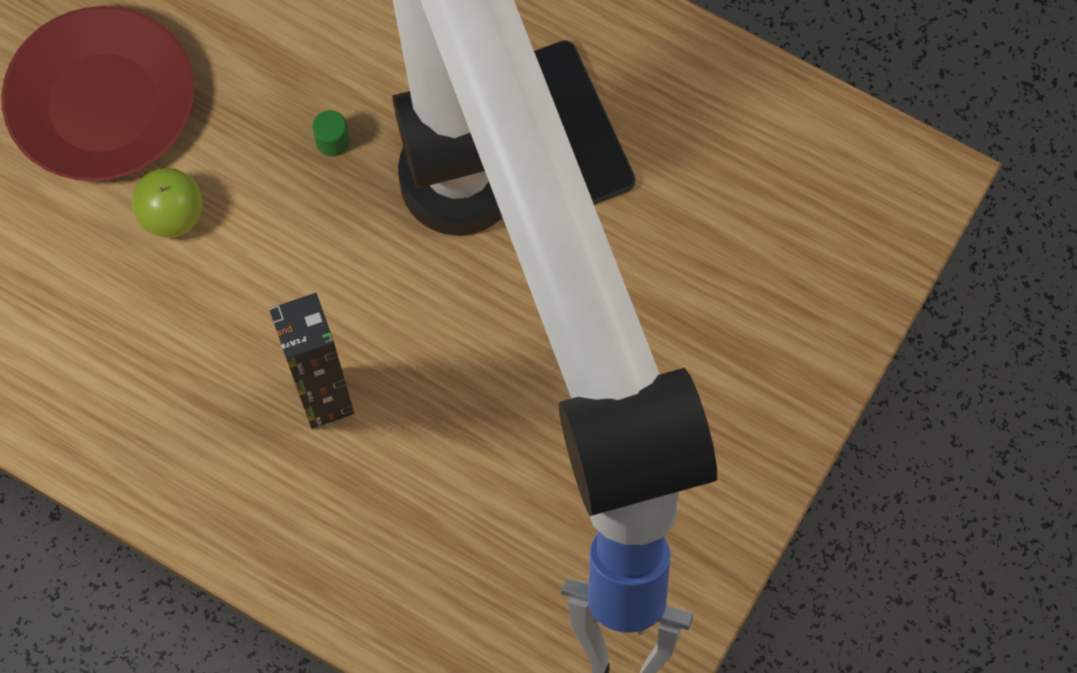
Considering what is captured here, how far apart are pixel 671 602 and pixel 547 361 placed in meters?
0.23

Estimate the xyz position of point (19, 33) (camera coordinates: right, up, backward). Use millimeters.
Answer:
(-465, 272, -1930)

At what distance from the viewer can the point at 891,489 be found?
2.42 metres

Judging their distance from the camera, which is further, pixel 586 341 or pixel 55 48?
pixel 55 48

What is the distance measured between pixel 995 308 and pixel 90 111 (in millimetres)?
1112

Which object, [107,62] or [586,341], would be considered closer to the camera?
[586,341]

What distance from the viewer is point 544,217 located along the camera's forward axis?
4.674 feet

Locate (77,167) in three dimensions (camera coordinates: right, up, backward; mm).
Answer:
(-400, 146, -1869)

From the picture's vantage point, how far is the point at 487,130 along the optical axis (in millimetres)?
1447

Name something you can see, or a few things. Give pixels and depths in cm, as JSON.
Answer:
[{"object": "cylinder", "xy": [331, 133], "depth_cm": 186.1}, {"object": "box", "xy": [312, 359], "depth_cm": 165.3}]

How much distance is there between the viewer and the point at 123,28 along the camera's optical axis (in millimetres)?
1913

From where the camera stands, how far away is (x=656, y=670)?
1.57 meters

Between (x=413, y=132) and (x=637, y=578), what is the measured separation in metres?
0.45

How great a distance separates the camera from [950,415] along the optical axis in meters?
2.45

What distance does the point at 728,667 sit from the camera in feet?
7.74

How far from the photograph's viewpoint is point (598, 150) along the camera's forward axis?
188.4cm

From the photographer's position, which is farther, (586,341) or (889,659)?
(889,659)

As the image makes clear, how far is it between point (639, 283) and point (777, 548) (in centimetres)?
25.9
